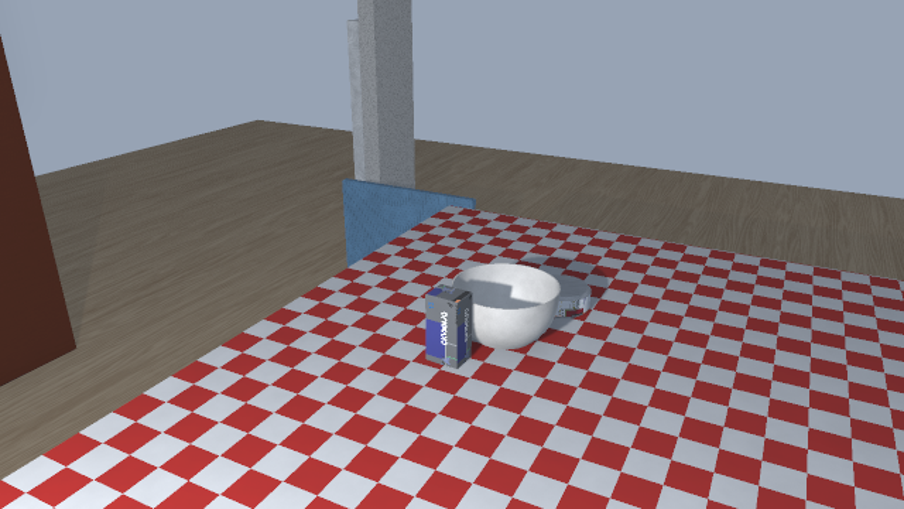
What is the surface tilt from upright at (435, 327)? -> 0 degrees
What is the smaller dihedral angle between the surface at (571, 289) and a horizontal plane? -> 1 degree
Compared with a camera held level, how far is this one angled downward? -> 23 degrees
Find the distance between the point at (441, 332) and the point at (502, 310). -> 0.081 m
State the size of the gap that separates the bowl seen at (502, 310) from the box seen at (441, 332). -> 0.005 m
